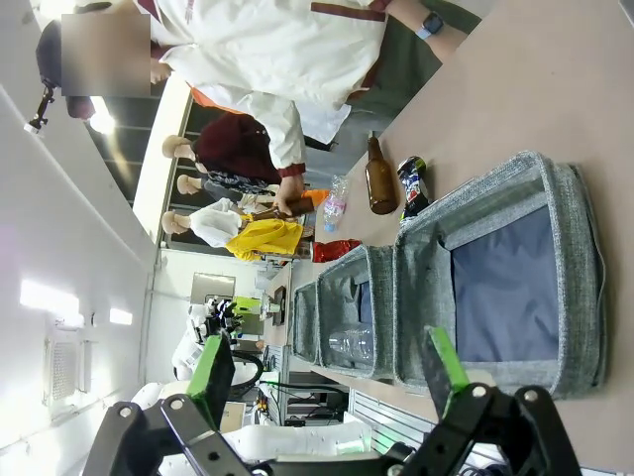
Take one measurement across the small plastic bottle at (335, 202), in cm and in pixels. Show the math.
Physical span ≈ 16.9 cm
Edges: (327, 230), (344, 177)
Apparent span = √((344 − 327)² + (230 − 177)²) = 56 px
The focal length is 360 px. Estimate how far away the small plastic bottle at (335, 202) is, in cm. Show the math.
Depth = focal length × physical span ÷ apparent span = 360 × 16.9 ÷ 56 = 108.6 cm
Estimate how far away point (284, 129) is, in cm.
88.5
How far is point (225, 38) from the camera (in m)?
0.667
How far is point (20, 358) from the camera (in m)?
1.743
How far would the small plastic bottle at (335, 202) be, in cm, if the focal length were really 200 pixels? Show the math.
Depth = focal length × physical span ÷ apparent span = 200 × 16.9 ÷ 56 = 60.4 cm
